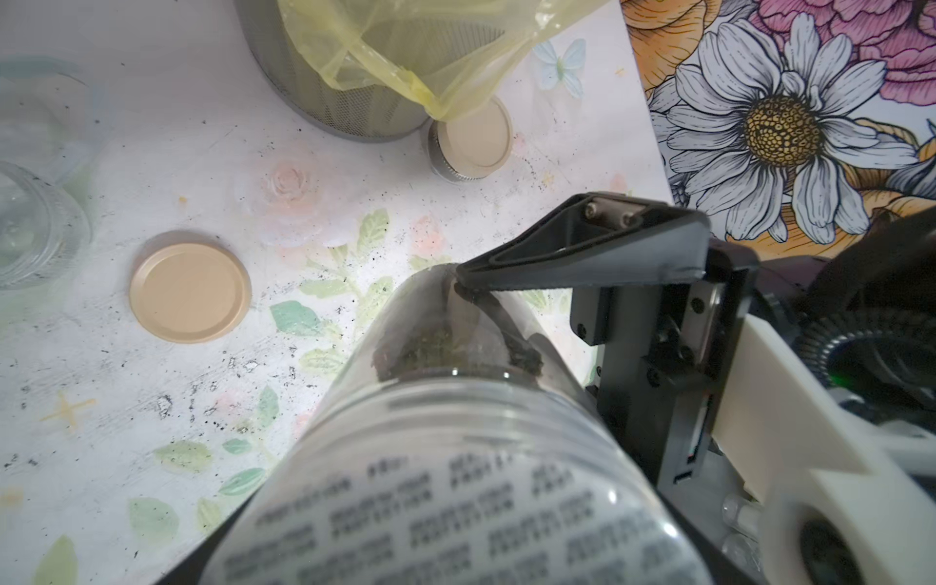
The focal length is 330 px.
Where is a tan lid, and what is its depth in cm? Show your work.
Position in the image: (190, 285)
Opposite edges: (190, 243), (190, 342)
Apparent span = 342 - 243 = 99 px
Real span ~ 7.8 cm
Depth = focal length * real span / apparent span = 330 * 7.8 / 99 = 26.0 cm
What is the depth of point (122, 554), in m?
0.269
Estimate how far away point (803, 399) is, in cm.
10.0
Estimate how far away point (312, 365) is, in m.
0.329
